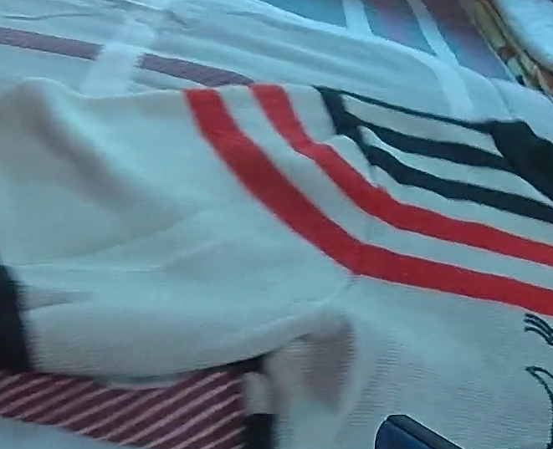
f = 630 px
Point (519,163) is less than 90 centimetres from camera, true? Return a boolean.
true
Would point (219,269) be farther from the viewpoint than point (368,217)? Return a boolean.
false
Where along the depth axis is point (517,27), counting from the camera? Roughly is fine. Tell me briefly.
The camera is 143 centimetres from point (517,27).
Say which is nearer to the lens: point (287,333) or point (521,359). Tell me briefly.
Point (287,333).
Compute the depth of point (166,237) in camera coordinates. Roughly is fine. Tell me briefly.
Point (166,237) sits about 24 centimetres away.
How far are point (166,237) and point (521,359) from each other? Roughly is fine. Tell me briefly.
Somewhere around 16 centimetres.
